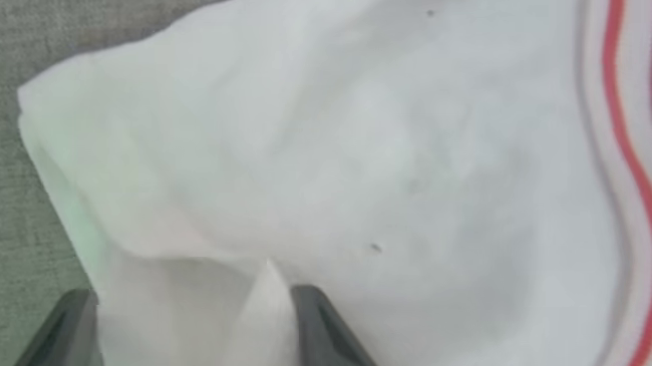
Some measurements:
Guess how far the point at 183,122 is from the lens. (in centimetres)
10.1 cm
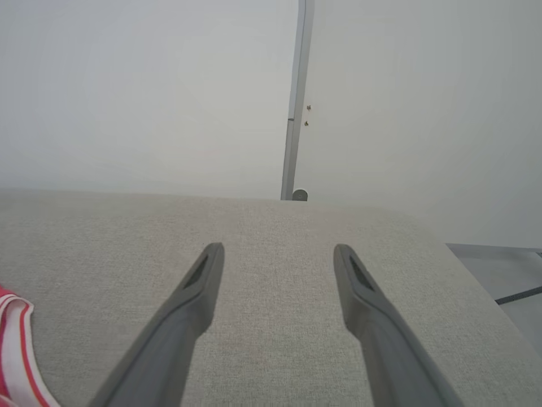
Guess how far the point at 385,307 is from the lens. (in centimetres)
7.3 cm
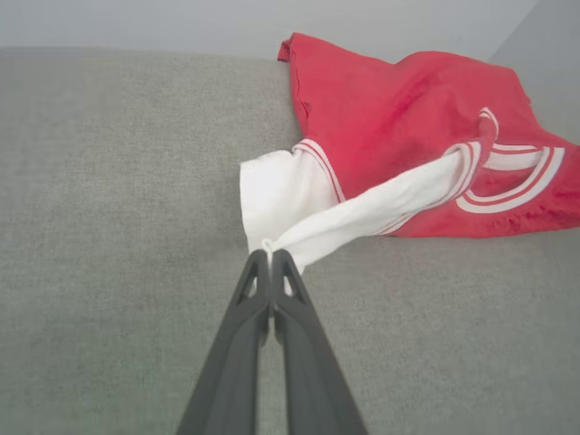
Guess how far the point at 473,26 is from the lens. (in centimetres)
53.1 cm
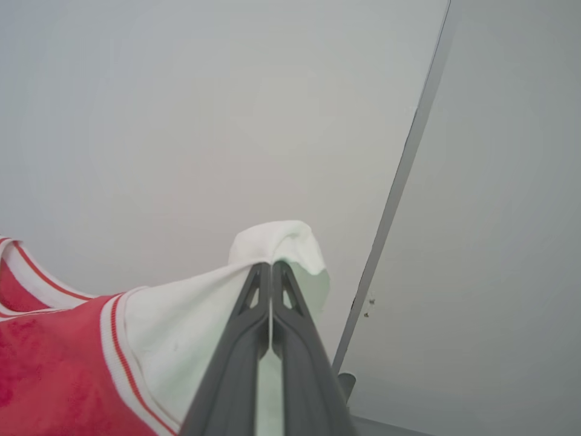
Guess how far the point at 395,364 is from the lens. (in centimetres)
70.7 cm
